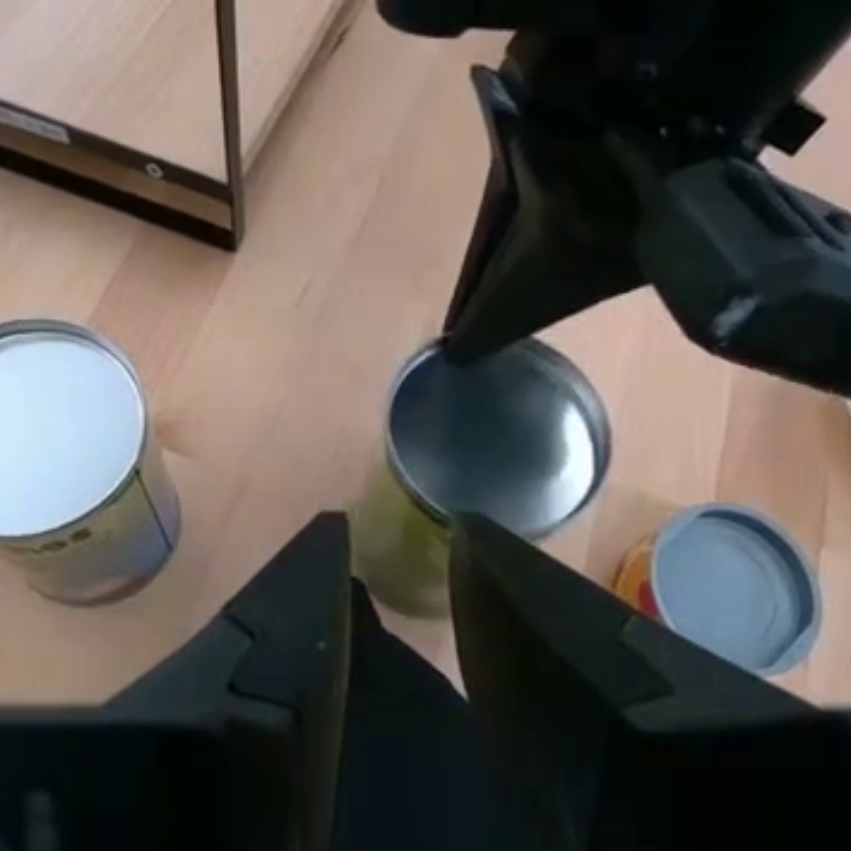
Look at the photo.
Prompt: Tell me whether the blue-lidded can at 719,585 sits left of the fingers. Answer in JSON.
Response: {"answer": false}

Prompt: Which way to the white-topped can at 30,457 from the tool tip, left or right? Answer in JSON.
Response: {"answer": "left"}

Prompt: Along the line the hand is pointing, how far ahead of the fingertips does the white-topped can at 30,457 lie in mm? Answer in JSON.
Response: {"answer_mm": 108}

